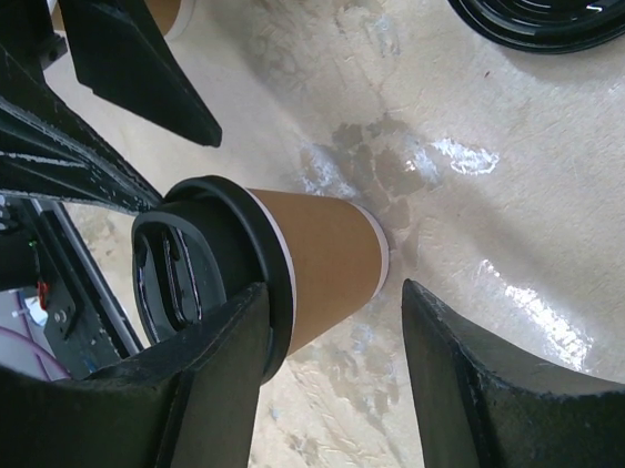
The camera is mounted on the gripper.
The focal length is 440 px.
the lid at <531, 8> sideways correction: 2.8 inches right.
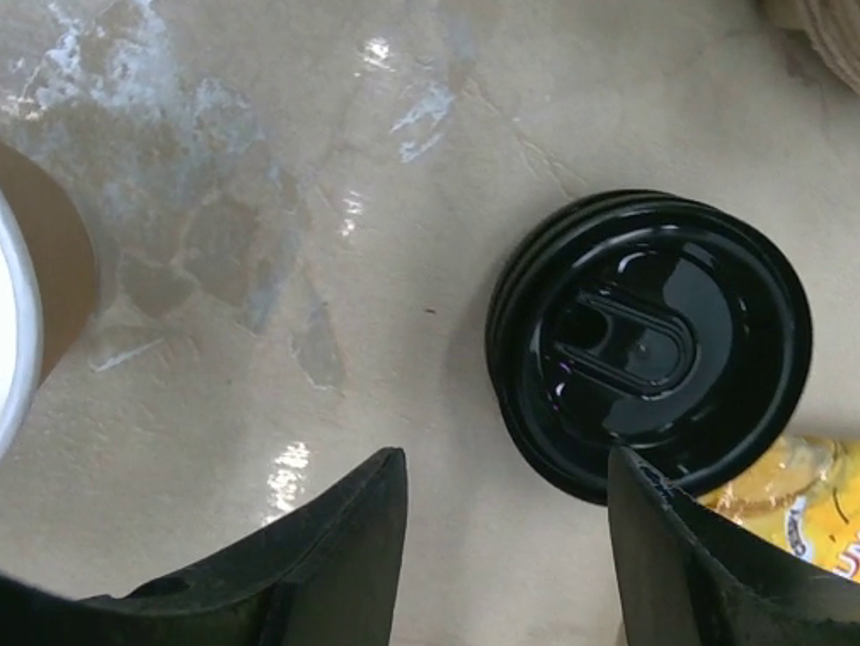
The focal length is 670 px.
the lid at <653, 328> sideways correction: 1.7 inches right.
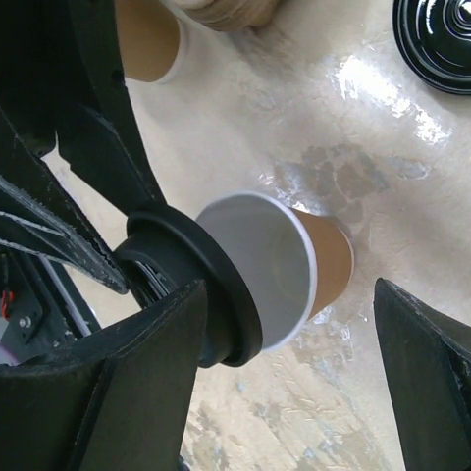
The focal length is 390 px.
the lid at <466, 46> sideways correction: 3.8 inches right.
